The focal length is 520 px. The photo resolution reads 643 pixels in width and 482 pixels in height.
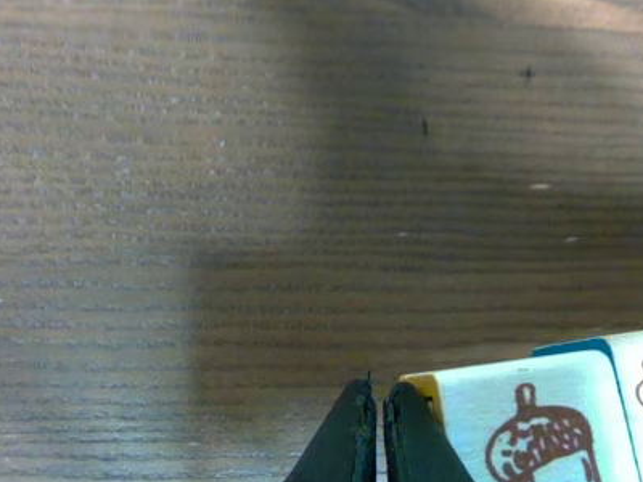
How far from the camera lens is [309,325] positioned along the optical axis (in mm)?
140

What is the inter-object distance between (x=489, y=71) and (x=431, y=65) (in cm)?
1.8

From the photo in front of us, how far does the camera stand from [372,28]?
152 mm

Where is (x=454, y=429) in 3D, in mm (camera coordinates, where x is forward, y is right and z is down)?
(82, 21, 30)

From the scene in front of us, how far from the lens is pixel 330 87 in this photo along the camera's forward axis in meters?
0.149

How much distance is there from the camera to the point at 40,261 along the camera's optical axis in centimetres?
13.8

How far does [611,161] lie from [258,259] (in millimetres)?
110

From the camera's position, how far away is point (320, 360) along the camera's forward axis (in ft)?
0.455

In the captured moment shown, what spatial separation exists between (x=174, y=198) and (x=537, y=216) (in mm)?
102

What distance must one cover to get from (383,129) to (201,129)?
5.0 centimetres

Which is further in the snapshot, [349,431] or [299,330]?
[299,330]

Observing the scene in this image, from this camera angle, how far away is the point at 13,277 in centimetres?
13.8

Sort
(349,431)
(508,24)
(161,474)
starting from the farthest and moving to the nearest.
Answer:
(508,24) > (161,474) > (349,431)

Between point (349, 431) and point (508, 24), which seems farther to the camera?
point (508, 24)

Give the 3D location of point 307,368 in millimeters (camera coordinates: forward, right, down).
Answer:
(138, -3, 33)

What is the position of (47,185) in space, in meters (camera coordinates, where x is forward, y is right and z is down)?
(0.141, -0.069, -0.014)

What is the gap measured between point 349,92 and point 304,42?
19mm

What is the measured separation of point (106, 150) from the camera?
0.469 feet

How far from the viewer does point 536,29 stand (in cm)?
15.5

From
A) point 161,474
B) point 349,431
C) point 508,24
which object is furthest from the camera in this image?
point 508,24

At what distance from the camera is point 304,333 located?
0.457 feet

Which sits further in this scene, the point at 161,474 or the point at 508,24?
the point at 508,24

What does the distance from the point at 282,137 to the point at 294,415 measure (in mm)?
74
